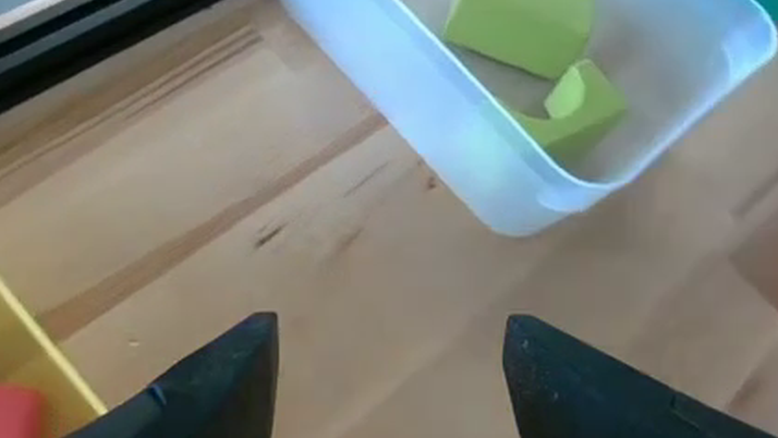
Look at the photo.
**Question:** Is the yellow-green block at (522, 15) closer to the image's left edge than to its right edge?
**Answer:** no

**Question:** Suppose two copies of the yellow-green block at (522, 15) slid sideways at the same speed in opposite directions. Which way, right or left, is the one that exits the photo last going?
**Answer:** left

